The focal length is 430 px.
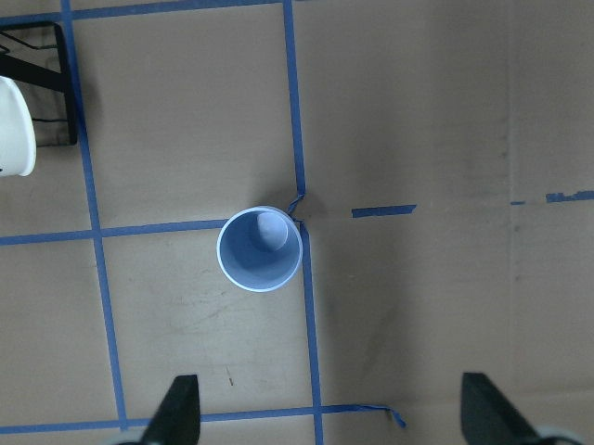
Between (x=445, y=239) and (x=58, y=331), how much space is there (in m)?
0.473

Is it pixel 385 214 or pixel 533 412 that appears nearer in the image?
pixel 385 214

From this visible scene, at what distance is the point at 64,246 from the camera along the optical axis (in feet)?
1.642

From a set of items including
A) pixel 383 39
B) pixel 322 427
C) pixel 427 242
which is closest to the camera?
pixel 383 39

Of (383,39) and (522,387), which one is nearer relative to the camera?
(383,39)

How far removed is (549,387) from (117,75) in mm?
626

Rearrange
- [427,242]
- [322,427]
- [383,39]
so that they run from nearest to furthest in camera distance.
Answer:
[383,39] → [427,242] → [322,427]

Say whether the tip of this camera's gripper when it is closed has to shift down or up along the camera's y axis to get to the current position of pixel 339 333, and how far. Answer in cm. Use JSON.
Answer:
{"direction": "down", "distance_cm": 7.5}

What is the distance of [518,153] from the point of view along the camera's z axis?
0.484 metres

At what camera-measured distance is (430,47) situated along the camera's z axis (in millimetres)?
470

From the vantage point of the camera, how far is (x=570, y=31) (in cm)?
46.7

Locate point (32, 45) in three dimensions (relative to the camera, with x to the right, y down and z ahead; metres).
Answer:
(-0.294, -0.193, 0.466)

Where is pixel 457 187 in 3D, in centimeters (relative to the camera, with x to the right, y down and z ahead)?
(17.8, -3.9, 49.0)

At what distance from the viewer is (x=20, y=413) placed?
1.736ft

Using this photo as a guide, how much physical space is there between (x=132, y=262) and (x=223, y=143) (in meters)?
0.177

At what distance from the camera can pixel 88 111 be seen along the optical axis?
48.0cm

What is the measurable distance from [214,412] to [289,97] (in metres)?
0.388

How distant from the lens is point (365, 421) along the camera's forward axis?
0.529m

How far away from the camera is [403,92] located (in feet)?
1.562

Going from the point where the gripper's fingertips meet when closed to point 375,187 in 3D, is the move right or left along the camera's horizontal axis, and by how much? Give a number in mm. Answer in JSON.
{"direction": "right", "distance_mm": 73}

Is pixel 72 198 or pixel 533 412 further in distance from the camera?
pixel 533 412

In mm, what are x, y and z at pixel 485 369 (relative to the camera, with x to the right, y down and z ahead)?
(224, 179, 520)

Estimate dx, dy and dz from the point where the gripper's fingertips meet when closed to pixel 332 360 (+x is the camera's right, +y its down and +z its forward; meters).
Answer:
(0.026, 0.109, 0.359)

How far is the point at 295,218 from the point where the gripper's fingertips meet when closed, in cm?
34.2

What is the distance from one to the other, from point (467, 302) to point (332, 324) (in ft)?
0.529

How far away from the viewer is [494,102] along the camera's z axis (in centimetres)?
47.7

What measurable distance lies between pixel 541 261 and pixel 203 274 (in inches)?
15.60
